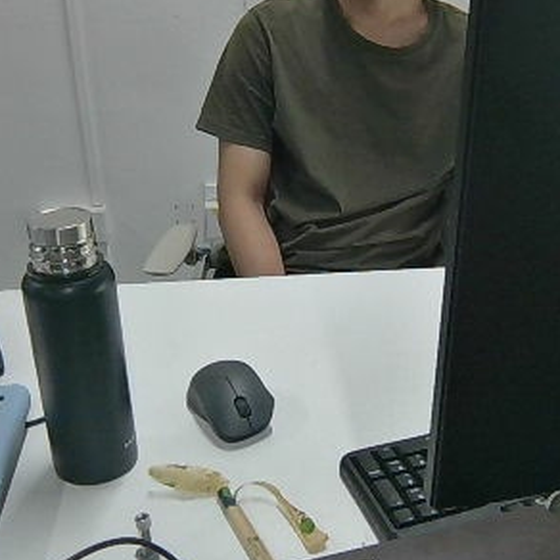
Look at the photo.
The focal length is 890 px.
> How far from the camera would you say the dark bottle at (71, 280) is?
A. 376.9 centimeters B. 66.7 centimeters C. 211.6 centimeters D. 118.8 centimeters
B. 66.7 centimeters
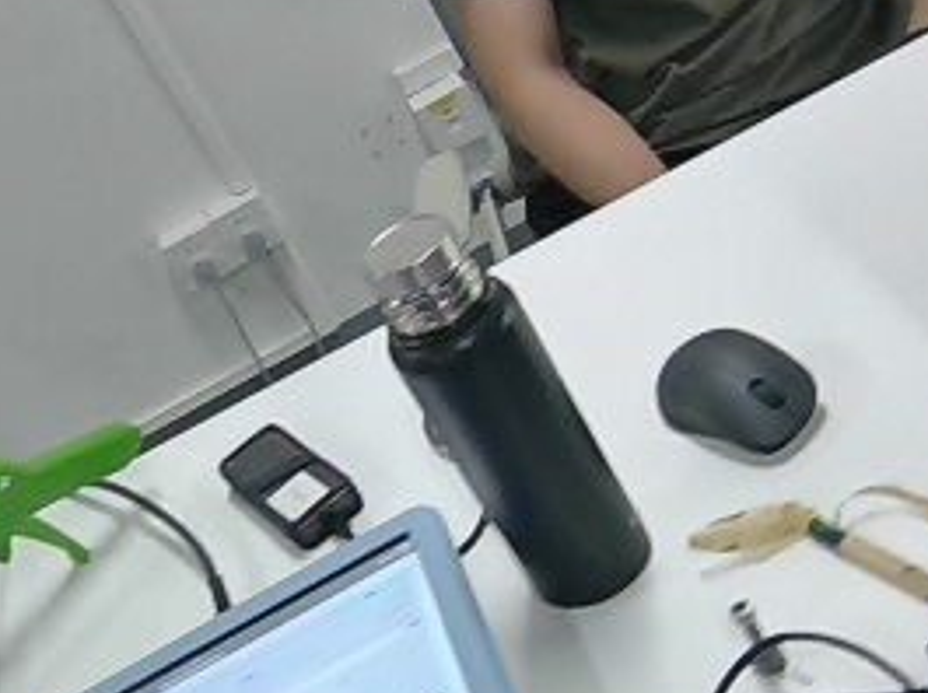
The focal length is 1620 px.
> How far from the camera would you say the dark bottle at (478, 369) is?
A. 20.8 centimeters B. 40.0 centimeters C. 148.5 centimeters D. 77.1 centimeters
D. 77.1 centimeters
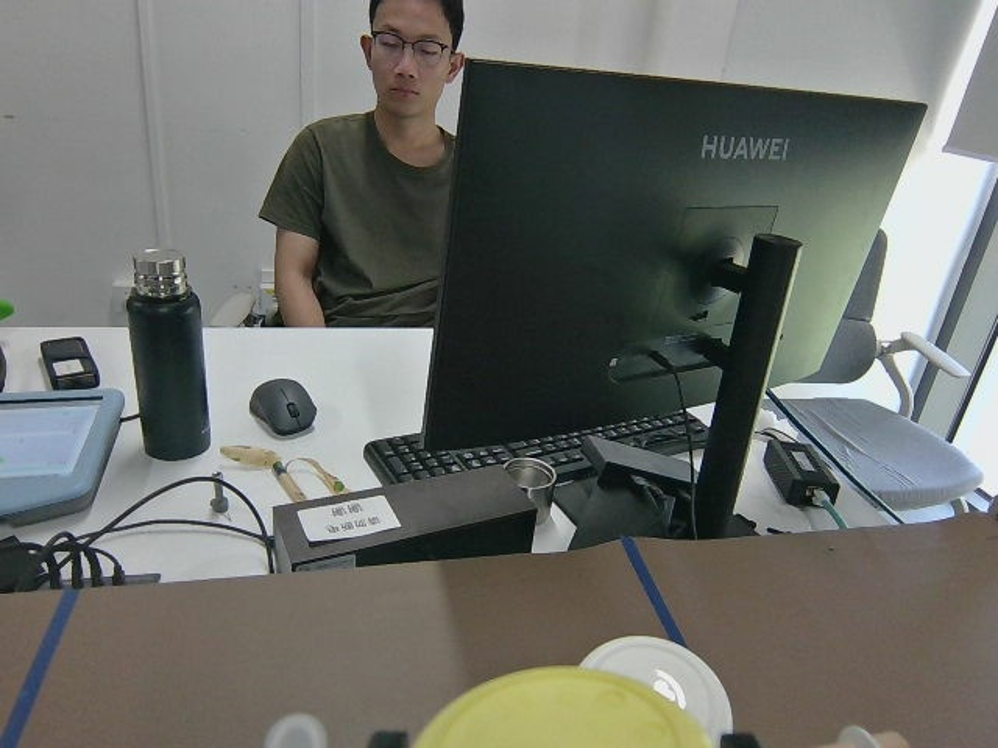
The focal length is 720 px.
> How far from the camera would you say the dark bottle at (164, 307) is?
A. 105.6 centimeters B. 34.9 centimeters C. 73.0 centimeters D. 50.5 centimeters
C. 73.0 centimeters
